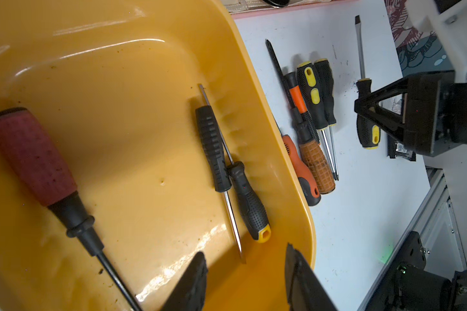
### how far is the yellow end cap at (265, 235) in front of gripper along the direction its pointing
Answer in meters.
0.083 m

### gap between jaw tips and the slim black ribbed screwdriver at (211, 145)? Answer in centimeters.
10.8 cm

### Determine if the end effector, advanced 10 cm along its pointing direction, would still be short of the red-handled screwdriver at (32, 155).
no

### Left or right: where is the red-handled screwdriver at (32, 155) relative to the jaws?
left

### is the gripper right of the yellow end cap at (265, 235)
no

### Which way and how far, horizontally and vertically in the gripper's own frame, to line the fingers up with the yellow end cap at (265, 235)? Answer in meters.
right: 0.019 m, down: 0.085 m

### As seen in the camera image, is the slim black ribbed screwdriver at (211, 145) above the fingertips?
yes

